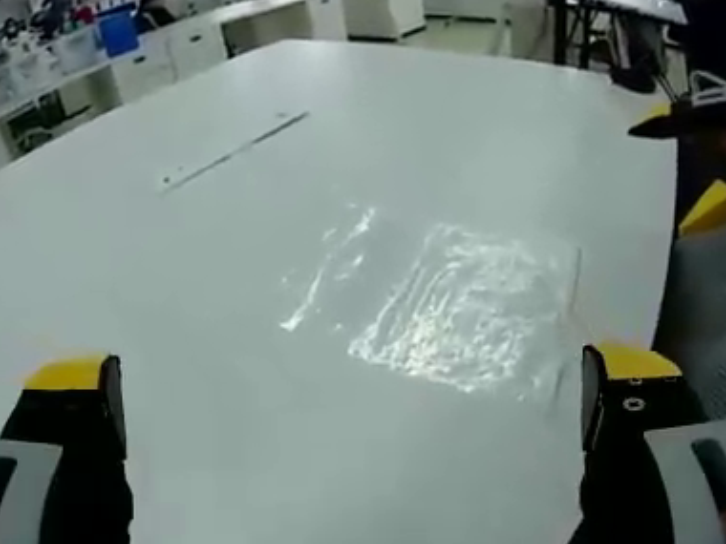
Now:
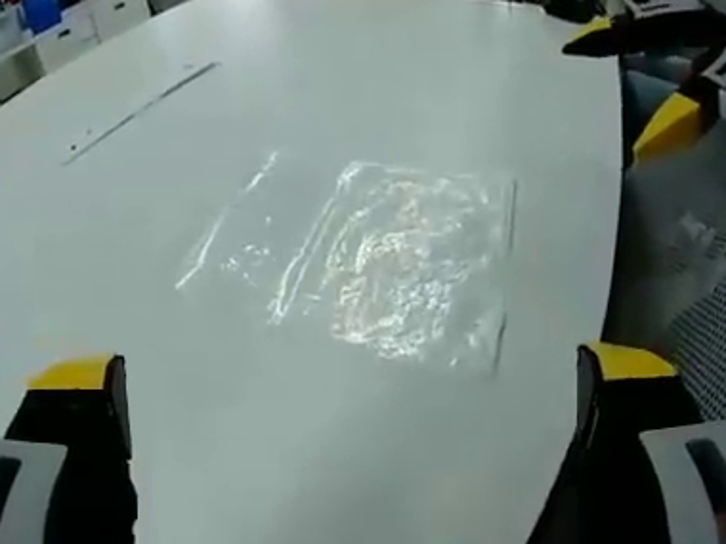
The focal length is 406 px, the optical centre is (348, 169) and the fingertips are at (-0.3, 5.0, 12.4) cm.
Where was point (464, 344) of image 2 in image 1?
[528, 386]
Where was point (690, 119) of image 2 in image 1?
out of view
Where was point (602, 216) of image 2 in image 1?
[651, 282]
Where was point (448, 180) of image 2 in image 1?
[519, 244]
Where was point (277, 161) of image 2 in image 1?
[369, 216]
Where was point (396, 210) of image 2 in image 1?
[476, 270]
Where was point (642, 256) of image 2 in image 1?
[686, 320]
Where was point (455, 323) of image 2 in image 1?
[523, 368]
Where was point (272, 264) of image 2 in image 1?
[360, 309]
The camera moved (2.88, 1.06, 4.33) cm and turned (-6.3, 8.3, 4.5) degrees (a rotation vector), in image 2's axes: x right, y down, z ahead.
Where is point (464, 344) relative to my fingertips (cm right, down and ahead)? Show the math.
Same point in image 1: (528, 386)
Lens distortion: too large to triangulate
Depth ≈ 21.0 cm
Right of the camera ≈ 6.6 cm
Down from the camera ≈ 10.0 cm
Offset = (right, down, depth) - fingertips = (6.6, 10.0, 21.0) - (-0.3, 5.0, 12.4) = (6.9, 5.0, 8.6) cm
Is that point where the fingertips would close? no
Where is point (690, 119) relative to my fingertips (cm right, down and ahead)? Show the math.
Same point in image 1: out of view, so can't triangulate
Depth ≈ 15.9 cm
Right of the camera ≈ 18.4 cm
Down from the camera ≈ -2.7 cm
Offset = (right, down, depth) - fingertips = (18.4, -2.7, 15.9) - (-0.3, 5.0, 12.4) = (18.7, -7.7, 3.5) cm
Is that point where the fingertips would close? no
